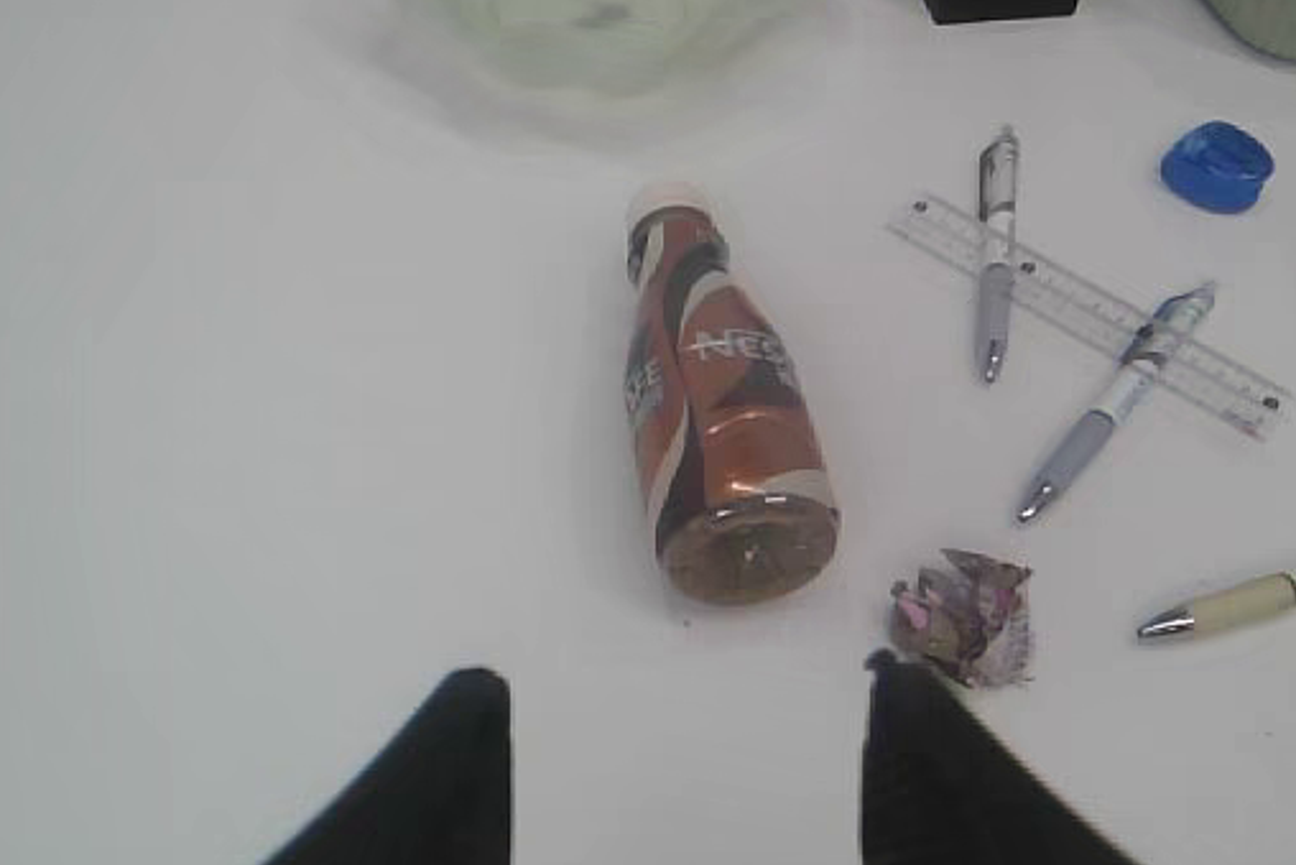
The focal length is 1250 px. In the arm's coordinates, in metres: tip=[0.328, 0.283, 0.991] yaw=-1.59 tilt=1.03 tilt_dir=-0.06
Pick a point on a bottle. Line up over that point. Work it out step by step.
Bottle: pixel (728, 455)
Where the gripper would land: below the picture
Offset right in the picture ≈ 0.028 m
Offset up in the picture ≈ 0.170 m
Picture right, in the arm's axes = (cos(yaw), sin(yaw)) = (cos(-1.59), sin(-1.59)) = (-0.019, -1.000)
Picture up, in the arm's axes = (-sin(yaw), cos(yaw)) = (1.000, -0.019)
Move = offset right × picture right + offset up × picture up = 0.028 × (-0.019, -1.000) + 0.170 × (1.000, -0.019) = (0.169, -0.031) m
New position = tip + move = (0.328, 0.283) + (0.169, -0.031) = (0.497, 0.252) m
Length of the move = √(0.169² + (-0.031)²) = 0.172 m
Lined up to begin with (within 0.02 m)? 0.172 ≥ 0.02, so no
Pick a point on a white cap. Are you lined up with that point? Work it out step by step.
White cap: pixel (654, 197)
Where the gripper would land: below the picture
Offset right in the picture ≈ 0.005 m
Offset up in the picture ≈ 0.302 m
Picture right, in the arm's axes = (cos(yaw), sin(yaw)) = (cos(-1.59), sin(-1.59)) = (-0.019, -1.000)
Picture up, in the arm's axes = (-sin(yaw), cos(yaw)) = (1.000, -0.019)
Move = offset right × picture right + offset up × picture up = 0.005 × (-0.019, -1.000) + 0.302 × (1.000, -0.019) = (0.302, -0.011) m
New position = tip + move = (0.328, 0.283) + (0.302, -0.011) = (0.630, 0.272) m
Length of the move = √(0.302² + (-0.011)²) = 0.302 m
Lined up (within 0.02 m)? 0.302 ≥ 0.02, so no
